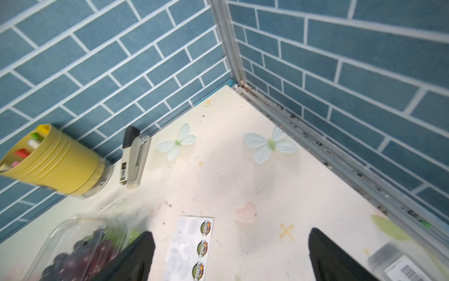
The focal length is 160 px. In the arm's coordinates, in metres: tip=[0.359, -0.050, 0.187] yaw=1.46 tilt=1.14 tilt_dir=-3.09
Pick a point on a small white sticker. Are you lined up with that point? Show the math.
Small white sticker: at (403, 270)
Spot straight below the gripper: (269, 259)
Gap right in the picture ~ 0.153 m
Gap up in the picture ~ -0.012 m
Picture right, in the arm's axes = (cos(yaw), sin(yaw)) = (cos(1.46), sin(1.46)) = (0.111, 0.994)
Picture up, in the arm's axes = (-sin(yaw), cos(yaw)) = (-0.994, 0.111)
Move = gap right * picture right + gap up * picture up = 0.153 * (0.111, 0.994) + (-0.012) * (-0.994, 0.111) = (0.029, 0.151) m
Goal = tip + move = (0.359, -0.050) + (0.029, 0.151) = (0.388, 0.101) m
Length of the move = sqrt(0.029**2 + 0.151**2) = 0.154 m
Lined up (within 0.02 m)? 0.154 >= 0.02, so no
